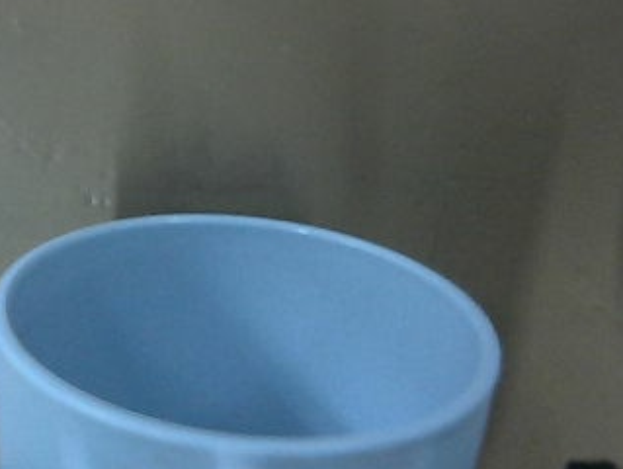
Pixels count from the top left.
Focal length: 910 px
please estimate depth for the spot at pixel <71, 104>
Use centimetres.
17.2 centimetres
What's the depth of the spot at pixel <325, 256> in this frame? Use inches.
7.0 inches
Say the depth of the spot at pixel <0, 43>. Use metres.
0.166 metres
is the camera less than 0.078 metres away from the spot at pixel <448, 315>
no
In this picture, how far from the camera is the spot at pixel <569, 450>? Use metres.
0.210 metres
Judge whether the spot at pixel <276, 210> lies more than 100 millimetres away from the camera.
yes
